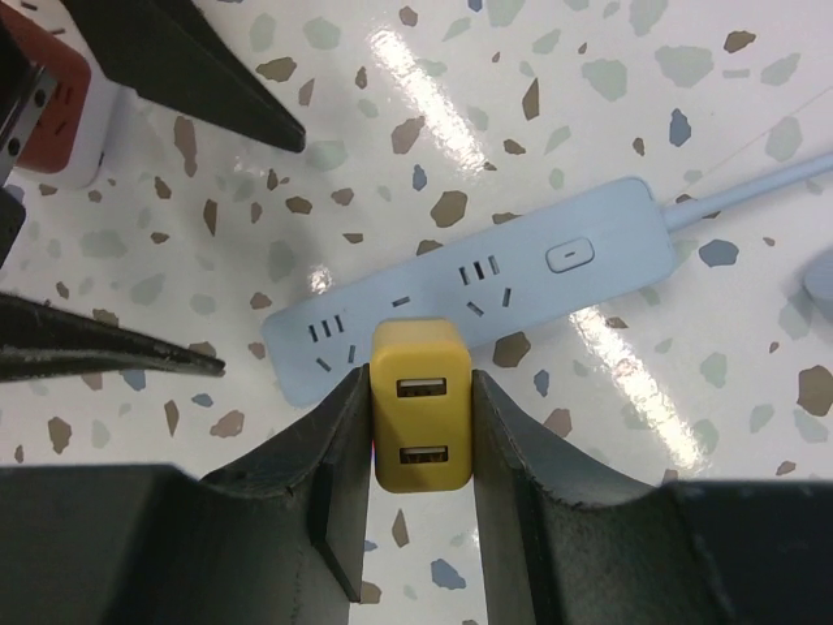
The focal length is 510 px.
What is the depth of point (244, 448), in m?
0.259
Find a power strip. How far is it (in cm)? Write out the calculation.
Location: (586, 250)
Edges: (273, 362), (663, 221)
Apparent size = √((663 - 273)² + (362 - 221)²) = 415 px
True size ≈ 17.2 cm
Distance = focal length · true size / apparent size = 510 · 17.2 / 415 = 21.1 cm
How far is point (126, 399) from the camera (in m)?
0.269
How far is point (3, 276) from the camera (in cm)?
27.9
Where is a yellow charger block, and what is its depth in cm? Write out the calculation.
Location: (421, 363)
Edges: (373, 406), (471, 404)
Apparent size = √((471 - 373)² + (406 - 404)²) = 98 px
True size ≈ 2.5 cm
Distance = focal length · true size / apparent size = 510 · 2.5 / 98 = 13.0 cm
